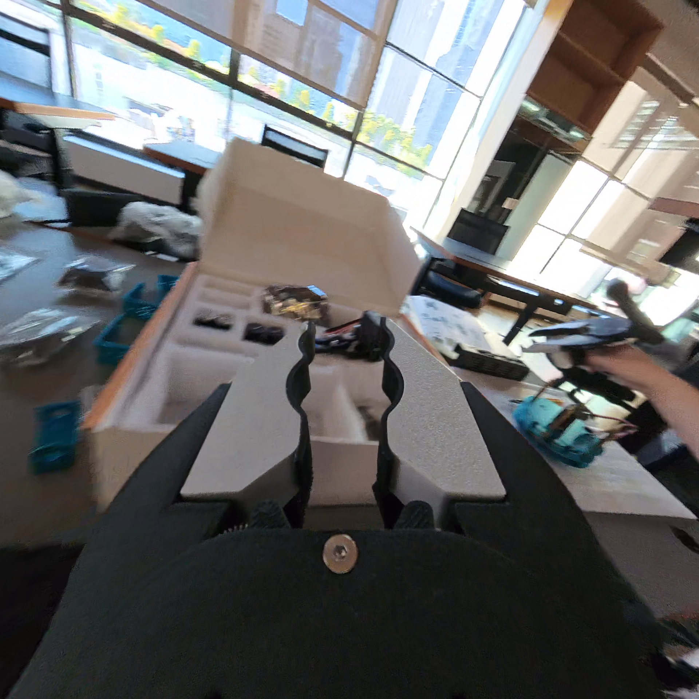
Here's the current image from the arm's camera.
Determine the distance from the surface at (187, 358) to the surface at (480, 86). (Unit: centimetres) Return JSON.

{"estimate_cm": 417.5}

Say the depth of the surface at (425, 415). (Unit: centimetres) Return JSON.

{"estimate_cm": 8.2}

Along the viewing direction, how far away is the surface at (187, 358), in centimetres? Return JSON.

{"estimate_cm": 26.6}

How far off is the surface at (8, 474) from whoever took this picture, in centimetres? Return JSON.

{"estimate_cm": 20.8}

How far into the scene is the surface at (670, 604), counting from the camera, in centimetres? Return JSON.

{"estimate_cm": 30.3}

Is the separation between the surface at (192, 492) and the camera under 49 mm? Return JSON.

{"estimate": false}

